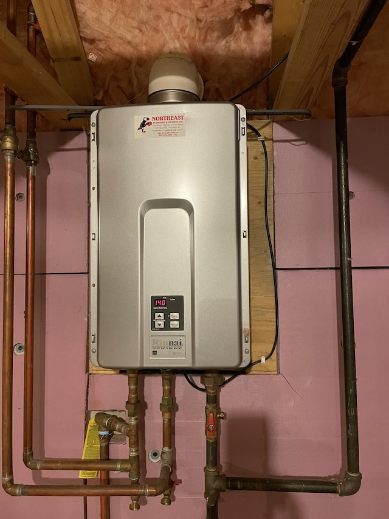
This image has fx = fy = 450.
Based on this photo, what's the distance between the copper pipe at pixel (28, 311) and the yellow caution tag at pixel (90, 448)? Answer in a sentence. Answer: Going straight from the copper pipe at pixel (28, 311) to the yellow caution tag at pixel (90, 448) covers 37.3 cm.
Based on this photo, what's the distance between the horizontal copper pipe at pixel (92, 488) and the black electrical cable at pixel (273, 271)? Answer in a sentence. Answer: Going straight from the horizontal copper pipe at pixel (92, 488) to the black electrical cable at pixel (273, 271) covers 67.2 cm.
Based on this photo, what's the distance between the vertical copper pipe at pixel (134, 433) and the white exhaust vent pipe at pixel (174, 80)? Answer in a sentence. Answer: Going straight from the vertical copper pipe at pixel (134, 433) to the white exhaust vent pipe at pixel (174, 80) covers 80.5 cm.
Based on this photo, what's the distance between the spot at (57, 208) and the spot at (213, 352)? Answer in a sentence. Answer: Going straight from the spot at (57, 208) to the spot at (213, 352) covers 54.9 cm.
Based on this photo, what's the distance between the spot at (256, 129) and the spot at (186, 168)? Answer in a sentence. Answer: Going straight from the spot at (256, 129) to the spot at (186, 168) covers 26.0 cm.
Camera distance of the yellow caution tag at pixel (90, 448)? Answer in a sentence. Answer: The distance from the camera to the yellow caution tag at pixel (90, 448) is 111.8 cm.
